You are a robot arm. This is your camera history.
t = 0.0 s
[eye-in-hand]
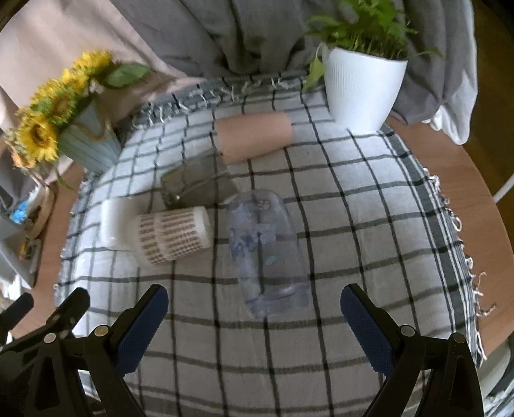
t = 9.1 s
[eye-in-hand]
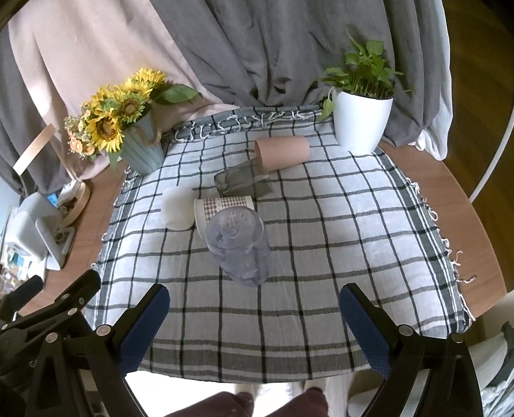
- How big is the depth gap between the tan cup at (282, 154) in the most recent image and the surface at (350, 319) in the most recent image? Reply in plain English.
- 32.2 centimetres, approximately.
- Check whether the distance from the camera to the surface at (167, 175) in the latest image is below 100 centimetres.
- Yes
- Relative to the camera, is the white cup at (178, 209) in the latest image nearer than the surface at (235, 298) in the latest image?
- No
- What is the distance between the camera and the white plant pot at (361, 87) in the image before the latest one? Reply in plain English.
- 24.6 centimetres or so.
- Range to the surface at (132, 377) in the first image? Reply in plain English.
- The depth is 18.0 centimetres.
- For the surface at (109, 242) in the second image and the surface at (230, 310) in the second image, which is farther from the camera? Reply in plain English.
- the surface at (109, 242) in the second image
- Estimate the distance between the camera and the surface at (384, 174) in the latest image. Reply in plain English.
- Around 39.9 centimetres.
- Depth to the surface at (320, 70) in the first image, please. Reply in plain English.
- 24.2 centimetres.
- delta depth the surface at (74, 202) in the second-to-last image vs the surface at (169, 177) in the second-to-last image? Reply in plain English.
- Estimated 11.7 centimetres.
